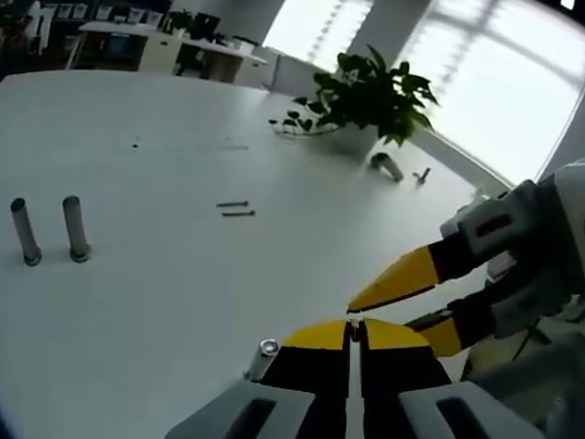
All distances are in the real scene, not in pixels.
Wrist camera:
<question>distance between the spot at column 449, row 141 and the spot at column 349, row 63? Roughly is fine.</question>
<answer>About 71 inches apart.</answer>
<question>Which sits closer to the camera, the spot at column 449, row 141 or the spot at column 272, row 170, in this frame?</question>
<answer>the spot at column 272, row 170</answer>
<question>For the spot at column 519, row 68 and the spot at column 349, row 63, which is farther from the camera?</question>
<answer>The spot at column 519, row 68 is the farther one.</answer>
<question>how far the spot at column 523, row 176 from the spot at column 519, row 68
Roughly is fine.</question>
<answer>40 inches or so.</answer>
